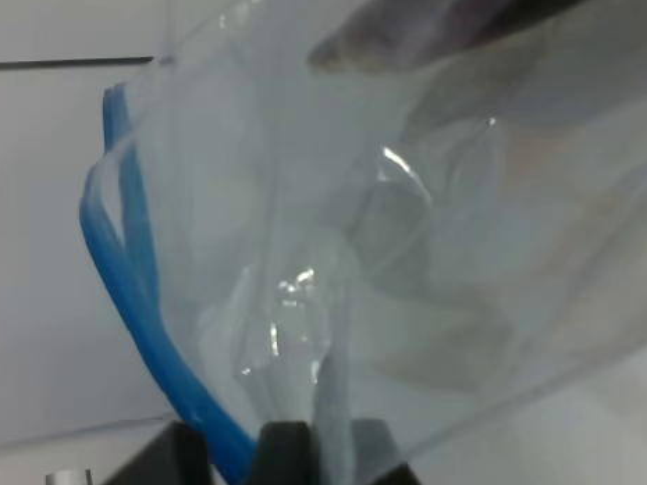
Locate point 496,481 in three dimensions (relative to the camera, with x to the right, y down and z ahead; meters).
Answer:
(0.074, 0.103, 0.366)

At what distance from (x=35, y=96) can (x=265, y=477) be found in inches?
28.82

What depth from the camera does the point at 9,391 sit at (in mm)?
871

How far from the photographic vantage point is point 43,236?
817mm

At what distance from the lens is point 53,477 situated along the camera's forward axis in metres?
1.352

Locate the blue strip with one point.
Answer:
(130, 292)

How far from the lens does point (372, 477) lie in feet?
0.322

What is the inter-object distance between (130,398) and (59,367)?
0.304ft

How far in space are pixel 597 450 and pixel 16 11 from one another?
0.598 metres

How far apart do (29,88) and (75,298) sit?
21.6cm

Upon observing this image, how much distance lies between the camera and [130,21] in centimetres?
74.7

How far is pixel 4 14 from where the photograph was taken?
2.316ft

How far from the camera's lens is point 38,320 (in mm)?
849

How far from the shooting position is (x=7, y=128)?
0.767 metres

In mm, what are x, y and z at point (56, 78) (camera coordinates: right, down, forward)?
(-240, -148, 765)
